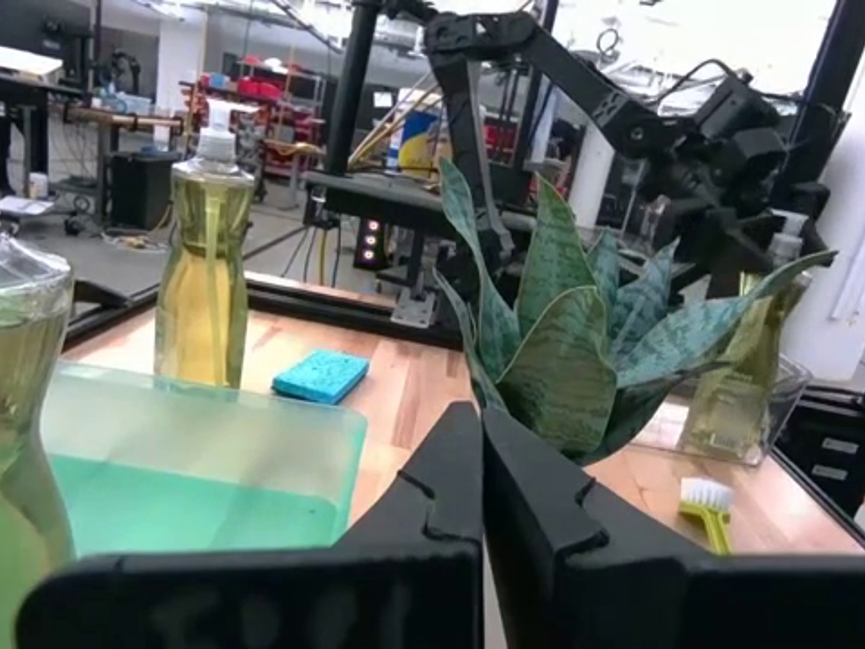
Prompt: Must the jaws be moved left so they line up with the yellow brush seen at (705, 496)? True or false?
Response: false

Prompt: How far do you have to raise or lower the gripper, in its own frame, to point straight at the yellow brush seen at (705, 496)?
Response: down: 22.9 cm

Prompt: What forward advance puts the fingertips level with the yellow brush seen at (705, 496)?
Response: 29.6 cm

